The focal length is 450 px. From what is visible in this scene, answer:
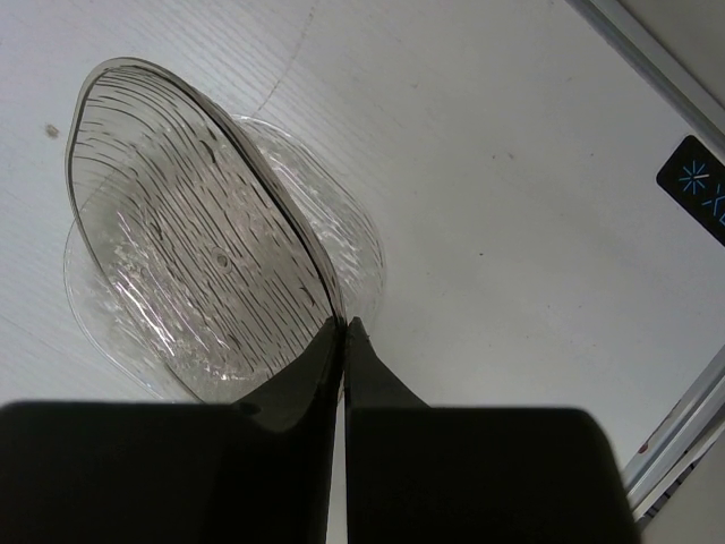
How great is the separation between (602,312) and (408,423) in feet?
0.907

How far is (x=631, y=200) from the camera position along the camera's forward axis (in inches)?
10.20

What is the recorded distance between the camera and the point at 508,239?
0.833 feet

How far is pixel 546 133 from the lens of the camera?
24.6 centimetres

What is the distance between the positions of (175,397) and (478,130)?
0.222 m

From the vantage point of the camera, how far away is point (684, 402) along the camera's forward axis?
0.290 meters

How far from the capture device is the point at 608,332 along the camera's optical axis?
0.272 metres

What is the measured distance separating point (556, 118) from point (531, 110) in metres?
0.016

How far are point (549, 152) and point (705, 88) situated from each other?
3.96 inches

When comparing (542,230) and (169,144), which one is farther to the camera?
(542,230)

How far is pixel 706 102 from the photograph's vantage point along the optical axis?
255mm

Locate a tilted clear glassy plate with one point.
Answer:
[204, 249]

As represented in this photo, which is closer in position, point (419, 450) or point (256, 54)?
point (419, 450)

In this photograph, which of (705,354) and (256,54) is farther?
(705,354)

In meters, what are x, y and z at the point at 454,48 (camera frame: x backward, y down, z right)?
(-0.232, -0.121, 0.048)

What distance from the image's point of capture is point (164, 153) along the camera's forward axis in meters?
0.202

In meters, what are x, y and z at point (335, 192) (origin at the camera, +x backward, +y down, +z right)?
(-0.237, -0.046, -0.014)

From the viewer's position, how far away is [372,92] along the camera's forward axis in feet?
0.757
